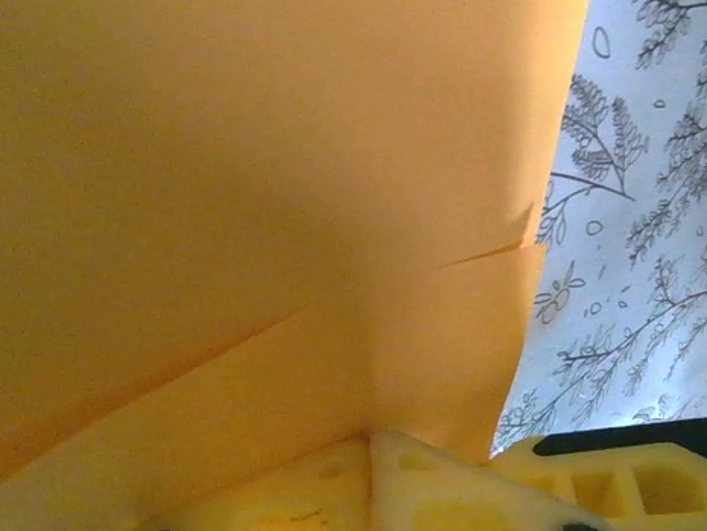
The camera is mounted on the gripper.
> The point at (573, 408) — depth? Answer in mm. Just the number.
146
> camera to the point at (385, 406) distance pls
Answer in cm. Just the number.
9
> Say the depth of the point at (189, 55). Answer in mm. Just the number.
53
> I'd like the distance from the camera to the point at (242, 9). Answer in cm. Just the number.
5
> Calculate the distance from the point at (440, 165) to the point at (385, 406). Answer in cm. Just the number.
4
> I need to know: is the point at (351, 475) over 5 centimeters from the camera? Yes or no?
yes
